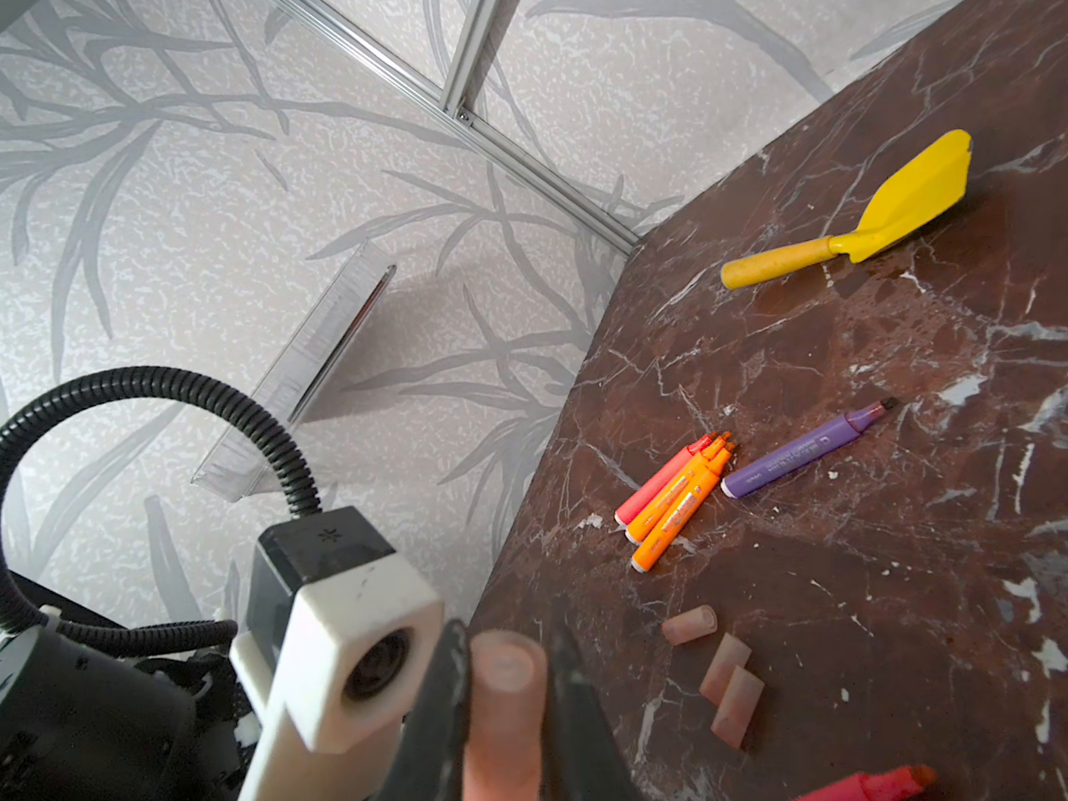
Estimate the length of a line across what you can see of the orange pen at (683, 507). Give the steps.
Real span ~ 12.3 cm
Edge pixels: (635, 568), (735, 444)
Span in the image = sqrt((735 - 635)**2 + (568 - 444)**2) = 159 px
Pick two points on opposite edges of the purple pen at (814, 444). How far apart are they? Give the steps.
Real span ~ 12.1 cm
Edge pixels: (723, 492), (897, 402)
Span in the image = sqrt((897 - 723)**2 + (492 - 402)**2) = 196 px
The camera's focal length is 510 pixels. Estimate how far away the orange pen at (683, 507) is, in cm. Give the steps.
Depth = focal length * real span / span in the image = 510 * 12.3 / 159 = 39.5 cm
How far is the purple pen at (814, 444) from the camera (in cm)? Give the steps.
Depth = focal length * real span / span in the image = 510 * 12.1 / 196 = 31.5 cm
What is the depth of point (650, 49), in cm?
64.6
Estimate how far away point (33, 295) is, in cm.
66.6
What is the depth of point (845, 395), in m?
0.34
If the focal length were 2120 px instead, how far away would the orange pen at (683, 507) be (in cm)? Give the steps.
Depth = focal length * real span / span in the image = 2120 * 12.3 / 159 = 164.0 cm
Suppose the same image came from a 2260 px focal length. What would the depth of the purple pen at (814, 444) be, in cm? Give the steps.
Depth = focal length * real span / span in the image = 2260 * 12.1 / 196 = 139.5 cm
